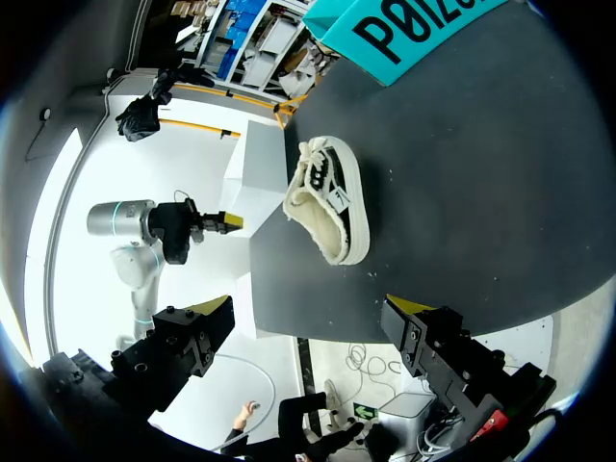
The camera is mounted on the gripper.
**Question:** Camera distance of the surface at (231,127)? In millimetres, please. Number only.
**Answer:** 1887

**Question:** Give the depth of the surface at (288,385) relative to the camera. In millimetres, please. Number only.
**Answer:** 1470

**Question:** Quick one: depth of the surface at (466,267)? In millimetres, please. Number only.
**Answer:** 177

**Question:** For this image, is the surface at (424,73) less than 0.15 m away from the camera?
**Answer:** No.

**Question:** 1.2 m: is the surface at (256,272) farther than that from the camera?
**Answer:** No.

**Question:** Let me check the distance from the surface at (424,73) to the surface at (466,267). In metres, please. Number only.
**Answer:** 0.301

